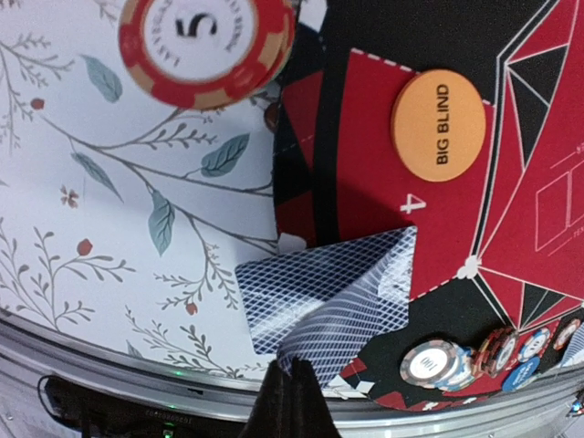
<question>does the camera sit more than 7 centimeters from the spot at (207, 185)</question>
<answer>Yes.</answer>
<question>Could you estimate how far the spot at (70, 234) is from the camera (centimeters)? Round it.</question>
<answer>Roughly 12 centimeters from the viewpoint.</answer>
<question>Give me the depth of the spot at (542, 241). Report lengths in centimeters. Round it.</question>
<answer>Estimated at 16 centimeters.</answer>
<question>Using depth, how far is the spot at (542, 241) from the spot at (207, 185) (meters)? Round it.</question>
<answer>I get 0.20 meters.</answer>
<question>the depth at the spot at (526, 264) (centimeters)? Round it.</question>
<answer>About 16 centimeters from the camera.</answer>
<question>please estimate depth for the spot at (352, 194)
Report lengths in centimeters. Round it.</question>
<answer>The spot at (352, 194) sits about 13 centimeters away.</answer>
